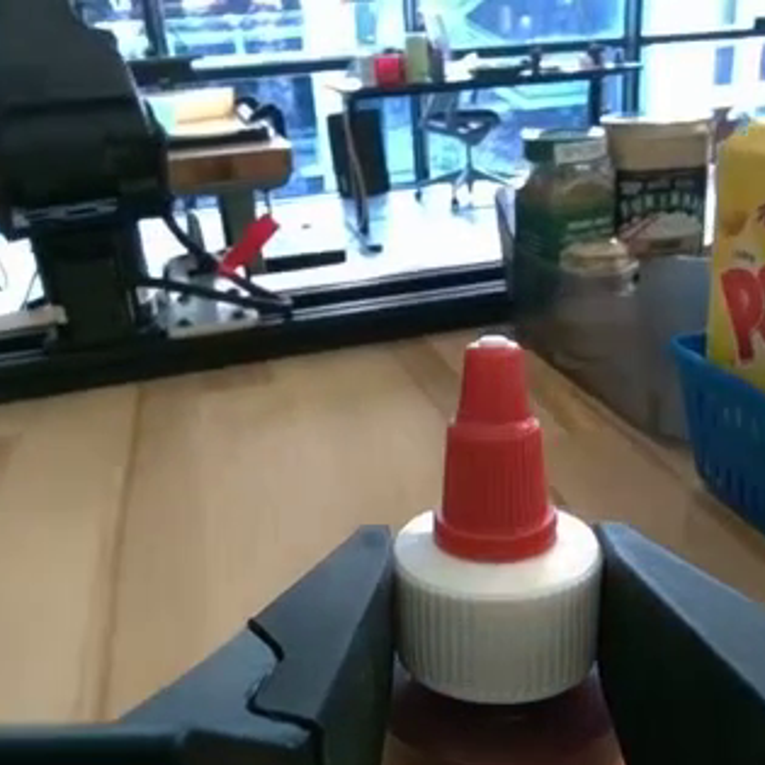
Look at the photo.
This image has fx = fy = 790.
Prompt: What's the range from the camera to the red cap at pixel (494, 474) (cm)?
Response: It's 8.8cm away.

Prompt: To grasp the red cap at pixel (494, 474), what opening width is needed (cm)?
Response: About 1.1cm, judging by the image.

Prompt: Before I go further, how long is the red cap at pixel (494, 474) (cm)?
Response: My estimate is 2.5cm.

